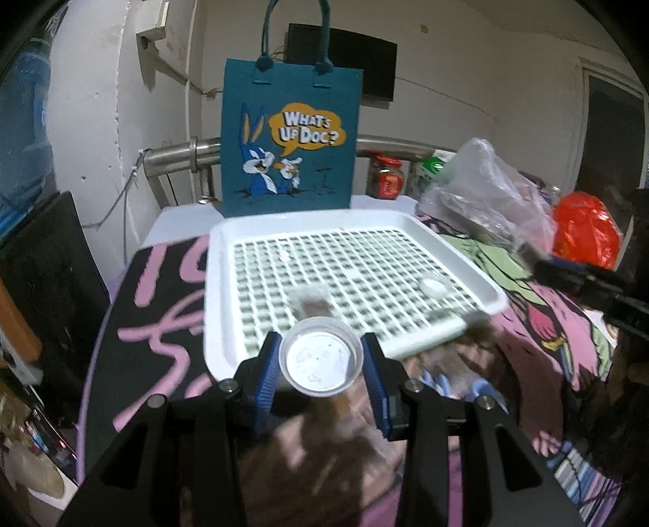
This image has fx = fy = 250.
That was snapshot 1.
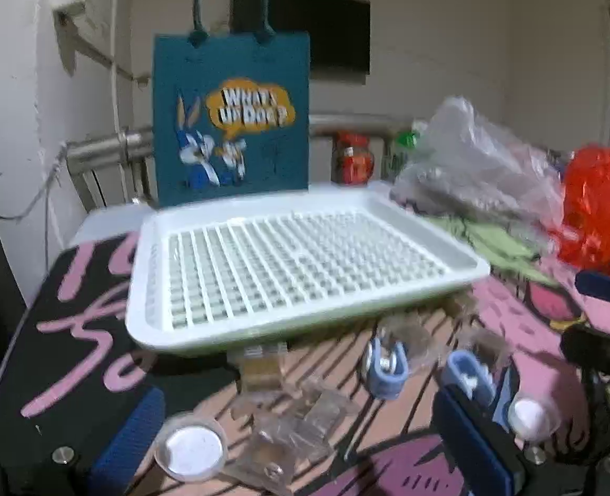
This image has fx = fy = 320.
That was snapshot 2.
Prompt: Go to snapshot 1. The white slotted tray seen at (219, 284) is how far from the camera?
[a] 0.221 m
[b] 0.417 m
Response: [a]

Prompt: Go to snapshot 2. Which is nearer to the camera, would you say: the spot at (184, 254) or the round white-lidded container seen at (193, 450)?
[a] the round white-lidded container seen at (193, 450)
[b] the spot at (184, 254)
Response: [a]

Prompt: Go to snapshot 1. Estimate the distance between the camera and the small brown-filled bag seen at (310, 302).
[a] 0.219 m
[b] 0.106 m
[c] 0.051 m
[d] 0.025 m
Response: [a]

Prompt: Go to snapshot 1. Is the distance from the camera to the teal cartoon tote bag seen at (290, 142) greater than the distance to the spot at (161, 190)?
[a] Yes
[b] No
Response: [b]

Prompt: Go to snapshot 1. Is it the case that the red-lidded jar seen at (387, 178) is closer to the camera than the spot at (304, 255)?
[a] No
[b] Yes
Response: [a]

